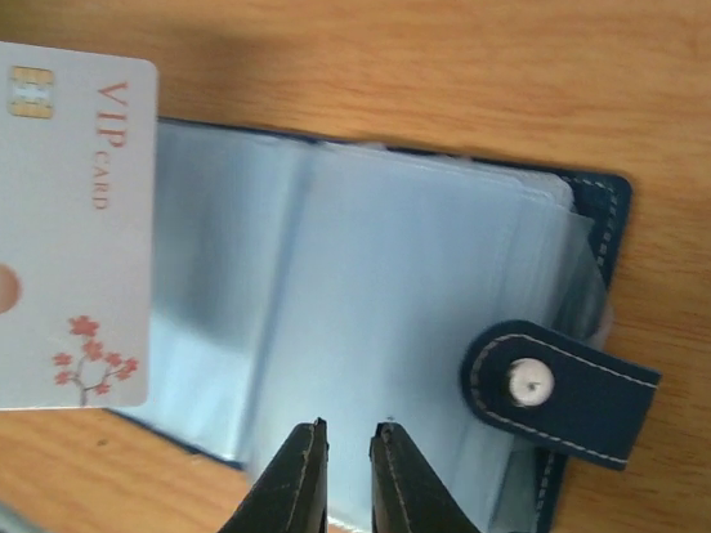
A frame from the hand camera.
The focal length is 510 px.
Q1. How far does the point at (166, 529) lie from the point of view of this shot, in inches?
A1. 6.5 in

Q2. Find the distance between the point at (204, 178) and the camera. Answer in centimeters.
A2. 15.6 cm

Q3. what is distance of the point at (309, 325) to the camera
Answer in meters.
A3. 0.138 m

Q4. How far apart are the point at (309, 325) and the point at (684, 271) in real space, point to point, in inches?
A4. 3.6 in

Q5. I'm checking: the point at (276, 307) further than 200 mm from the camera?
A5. no

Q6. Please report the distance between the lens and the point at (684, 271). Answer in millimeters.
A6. 112 mm

